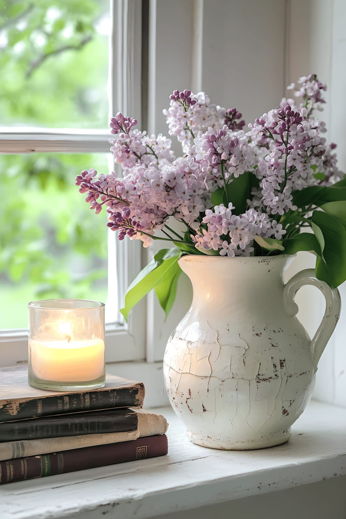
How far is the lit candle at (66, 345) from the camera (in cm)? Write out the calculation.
Opposite edges: (65, 299), (65, 390)
Physical size ≈ 9.6 cm
Apparent size = 390 − 299 = 91 px
Focal length ≈ 1300 px
Depth = focal length × physical size / apparent size = 1300 × 9.6 / 91 = 137.1 cm
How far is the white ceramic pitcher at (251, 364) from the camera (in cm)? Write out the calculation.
Opposite edges: (251, 257), (251, 449)
Physical size ≈ 20.4 cm
Apparent size = 449 − 257 = 192 px
Depth = focal length × physical size / apparent size = 1300 × 20.4 / 192 = 138.1 cm
